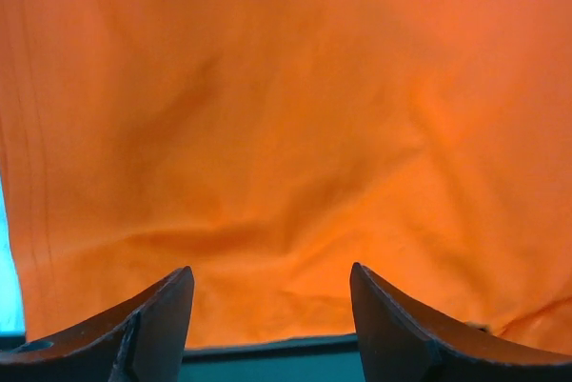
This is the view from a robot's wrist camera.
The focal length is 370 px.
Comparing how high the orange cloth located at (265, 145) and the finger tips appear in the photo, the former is higher.
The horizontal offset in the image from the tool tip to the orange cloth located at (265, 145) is 0.3cm to the left.
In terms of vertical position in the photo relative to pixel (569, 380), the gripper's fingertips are further up.
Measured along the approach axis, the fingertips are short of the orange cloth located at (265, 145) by 8.4cm.
